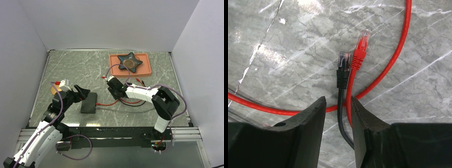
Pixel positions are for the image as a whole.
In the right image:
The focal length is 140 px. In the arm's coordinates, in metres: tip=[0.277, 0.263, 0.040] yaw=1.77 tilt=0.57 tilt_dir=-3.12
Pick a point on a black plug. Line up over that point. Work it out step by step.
Black plug: pixel (342, 65)
Spot straight below the gripper: (336, 90)
Gap right in the image ≈ 0.008 m
Gap up in the image ≈ 0.035 m
Image right, in the arm's axes = (cos(yaw), sin(yaw)) = (cos(1.77), sin(1.77)) = (-0.198, 0.980)
Image up, in the arm's axes = (-sin(yaw), cos(yaw)) = (-0.980, -0.198)
Move = gap right × image right + gap up × image up = 0.008 × (-0.198, 0.980) + 0.035 × (-0.980, -0.198) = (-0.036, 0.001) m
Target = tip + move = (0.277, 0.263) + (-0.036, 0.001) = (0.241, 0.264) m
Length of the move = √((-0.036)² + 0.001²) = 0.036 m
Lined up already (within 0.02 m)? 0.036 ≥ 0.02, so no
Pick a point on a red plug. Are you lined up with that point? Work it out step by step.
Red plug: pixel (360, 43)
Spot straight below the gripper: (336, 90)
Gap right in the image ≈ 0.029 m
Gap up in the image ≈ 0.057 m
Image right, in the arm's axes = (cos(yaw), sin(yaw)) = (cos(1.77), sin(1.77)) = (-0.198, 0.980)
Image up, in the arm's axes = (-sin(yaw), cos(yaw)) = (-0.980, -0.198)
Move = gap right × image right + gap up × image up = 0.029 × (-0.198, 0.980) + 0.057 × (-0.980, -0.198) = (-0.062, 0.017) m
Target = tip + move = (0.277, 0.263) + (-0.062, 0.017) = (0.215, 0.280) m
Length of the move = √((-0.062)² + 0.017²) = 0.064 m
Lined up (within 0.02 m)? 0.064 ≥ 0.02, so no
